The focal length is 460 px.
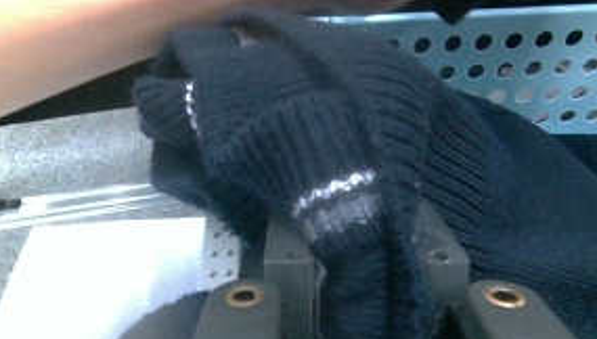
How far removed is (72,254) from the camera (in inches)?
8.99

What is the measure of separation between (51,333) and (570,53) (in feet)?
0.917

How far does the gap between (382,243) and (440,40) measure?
0.536 ft

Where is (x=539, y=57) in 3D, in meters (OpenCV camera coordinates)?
(0.120, -0.056, 0.228)

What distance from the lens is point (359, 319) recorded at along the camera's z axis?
0.082 metres

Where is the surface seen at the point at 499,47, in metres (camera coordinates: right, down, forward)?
(0.098, -0.059, 0.223)

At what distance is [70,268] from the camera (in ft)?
0.729

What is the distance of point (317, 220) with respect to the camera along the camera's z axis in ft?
0.284

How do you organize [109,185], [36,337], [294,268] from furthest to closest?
[109,185] → [36,337] → [294,268]

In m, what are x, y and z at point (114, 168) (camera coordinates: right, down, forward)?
(-0.507, -0.002, 1.262)

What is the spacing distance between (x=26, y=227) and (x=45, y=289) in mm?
1078

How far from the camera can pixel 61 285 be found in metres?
0.216

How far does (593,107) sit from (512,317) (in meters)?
0.232

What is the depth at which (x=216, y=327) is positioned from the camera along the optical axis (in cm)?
6.5

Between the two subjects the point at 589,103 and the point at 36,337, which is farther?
the point at 589,103

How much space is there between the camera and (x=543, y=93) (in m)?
0.241

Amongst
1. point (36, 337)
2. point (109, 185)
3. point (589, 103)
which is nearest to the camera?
point (36, 337)

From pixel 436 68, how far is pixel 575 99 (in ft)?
0.274

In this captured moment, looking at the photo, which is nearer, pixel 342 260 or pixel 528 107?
pixel 342 260

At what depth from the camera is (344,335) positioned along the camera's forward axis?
0.082 m

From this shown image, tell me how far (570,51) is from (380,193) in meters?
0.195

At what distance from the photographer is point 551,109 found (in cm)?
24.9
